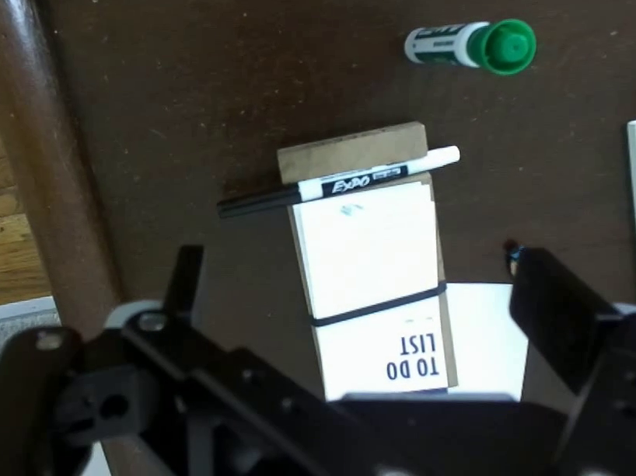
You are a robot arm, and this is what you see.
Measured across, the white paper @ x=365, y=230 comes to three inches.
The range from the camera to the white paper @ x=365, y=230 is twelve inches.
